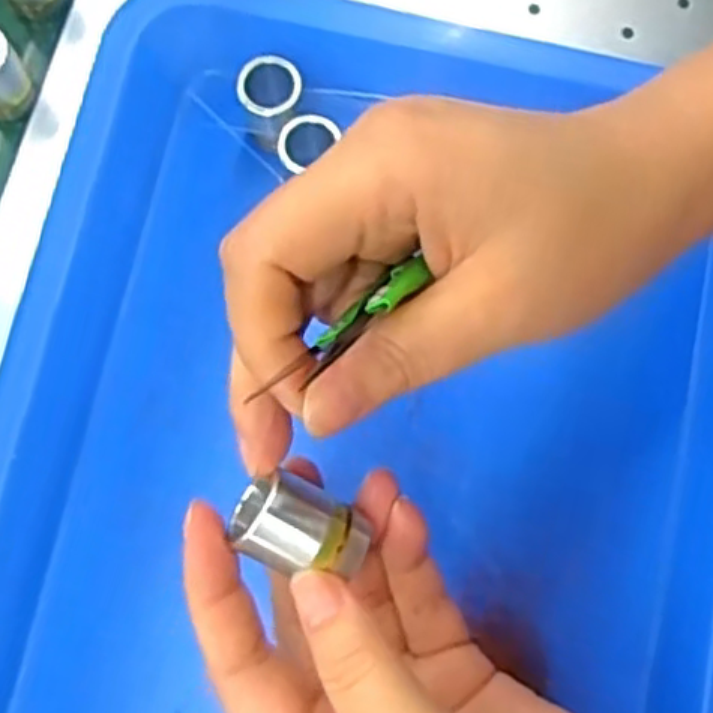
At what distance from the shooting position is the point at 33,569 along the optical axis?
33.7cm

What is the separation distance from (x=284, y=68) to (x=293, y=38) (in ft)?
0.054

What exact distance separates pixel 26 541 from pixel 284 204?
21.2 centimetres

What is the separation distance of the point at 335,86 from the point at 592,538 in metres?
0.192

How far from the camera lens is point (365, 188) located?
18.9 cm

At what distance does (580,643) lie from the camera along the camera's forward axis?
28.6cm

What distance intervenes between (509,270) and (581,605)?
149 mm

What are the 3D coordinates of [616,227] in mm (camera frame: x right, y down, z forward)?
(60, -29, 202)

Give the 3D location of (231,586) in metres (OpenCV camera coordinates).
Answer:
(-0.030, 0.057, 0.219)

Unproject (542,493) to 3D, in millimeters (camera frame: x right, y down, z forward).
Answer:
(67, 49, 308)

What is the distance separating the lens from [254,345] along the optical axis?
19.7 cm

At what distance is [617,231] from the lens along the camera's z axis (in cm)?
20.2

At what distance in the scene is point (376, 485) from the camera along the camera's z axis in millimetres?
231

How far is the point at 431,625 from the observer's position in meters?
0.237

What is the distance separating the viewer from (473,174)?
191mm

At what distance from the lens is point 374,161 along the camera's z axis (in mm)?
190

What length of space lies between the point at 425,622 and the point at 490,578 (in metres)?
0.068
